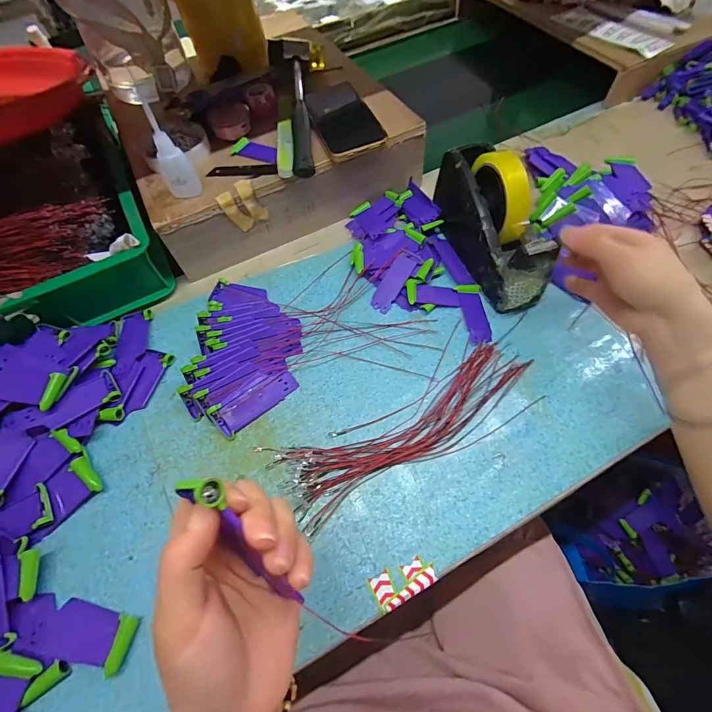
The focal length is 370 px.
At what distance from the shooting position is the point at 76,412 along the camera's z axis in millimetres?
375

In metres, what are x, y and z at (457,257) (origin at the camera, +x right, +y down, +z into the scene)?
(0.127, -0.124, 0.466)

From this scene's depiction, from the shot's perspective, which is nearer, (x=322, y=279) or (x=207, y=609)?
(x=207, y=609)

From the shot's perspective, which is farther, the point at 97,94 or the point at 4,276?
the point at 97,94

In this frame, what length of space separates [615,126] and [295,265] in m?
0.55

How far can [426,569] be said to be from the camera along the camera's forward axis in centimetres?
30.8

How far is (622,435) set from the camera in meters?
0.35

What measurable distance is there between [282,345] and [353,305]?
9.9cm

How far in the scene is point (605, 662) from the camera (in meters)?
0.37

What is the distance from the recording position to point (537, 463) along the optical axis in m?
0.35

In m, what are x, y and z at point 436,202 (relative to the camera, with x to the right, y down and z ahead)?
(0.105, -0.200, 0.482)

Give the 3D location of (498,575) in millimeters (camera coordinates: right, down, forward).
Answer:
(165, 255, 431)

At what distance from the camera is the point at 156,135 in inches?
14.48

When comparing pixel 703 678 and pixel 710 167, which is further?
pixel 703 678

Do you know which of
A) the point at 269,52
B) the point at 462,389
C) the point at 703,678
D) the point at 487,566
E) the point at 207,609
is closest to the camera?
the point at 207,609

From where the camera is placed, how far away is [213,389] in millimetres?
377

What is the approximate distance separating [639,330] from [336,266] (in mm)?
323

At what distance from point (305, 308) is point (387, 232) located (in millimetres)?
144

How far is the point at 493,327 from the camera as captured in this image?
420 mm

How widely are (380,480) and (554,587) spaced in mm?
252

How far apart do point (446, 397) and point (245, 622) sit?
262mm

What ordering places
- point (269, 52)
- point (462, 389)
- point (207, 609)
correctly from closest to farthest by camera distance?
point (207, 609), point (462, 389), point (269, 52)

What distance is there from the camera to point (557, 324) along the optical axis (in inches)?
16.41
